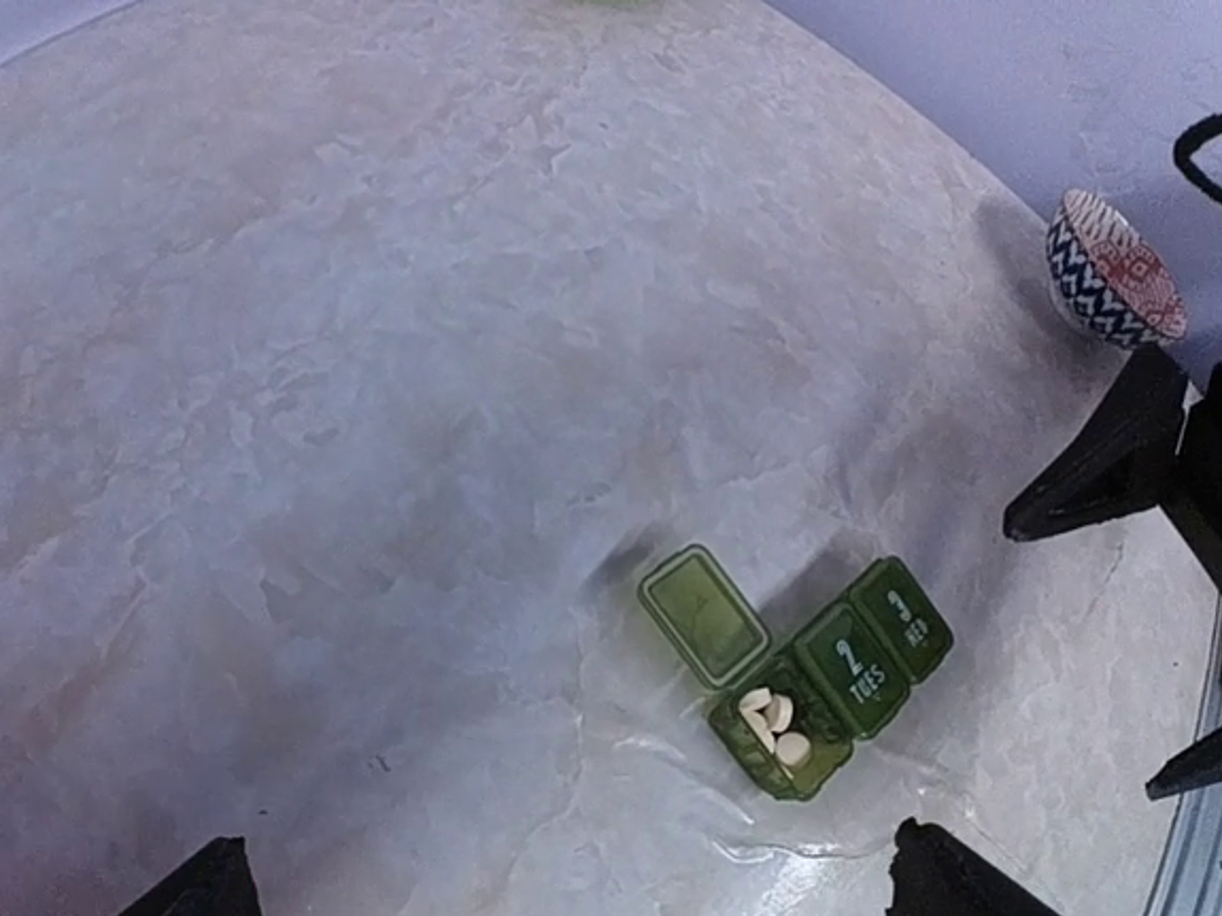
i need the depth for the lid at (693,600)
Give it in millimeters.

223 millimeters

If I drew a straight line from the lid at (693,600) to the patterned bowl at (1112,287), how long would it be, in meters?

0.323 meters

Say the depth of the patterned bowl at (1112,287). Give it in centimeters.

32.8 centimeters

